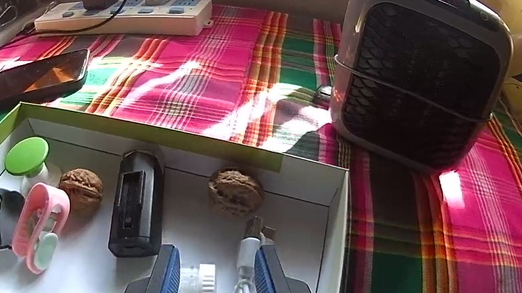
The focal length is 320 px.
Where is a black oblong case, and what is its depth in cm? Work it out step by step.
Location: (136, 207)
Edge pixels: (113, 201), (162, 208)
Apparent span = √((162 - 113)² + (208 - 201)²) = 49 px
True span ≈ 2.8 cm
Depth = focal length · true span / apparent span = 320 · 2.8 / 49 = 18.3 cm
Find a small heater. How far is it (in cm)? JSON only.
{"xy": [417, 71], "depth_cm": 15.8}
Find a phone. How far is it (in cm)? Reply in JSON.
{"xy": [25, 83], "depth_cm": 28.0}
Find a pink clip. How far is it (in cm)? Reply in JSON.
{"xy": [40, 226], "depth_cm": 15.5}
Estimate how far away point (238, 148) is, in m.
0.18
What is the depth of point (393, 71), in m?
0.17
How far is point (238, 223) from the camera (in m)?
0.18
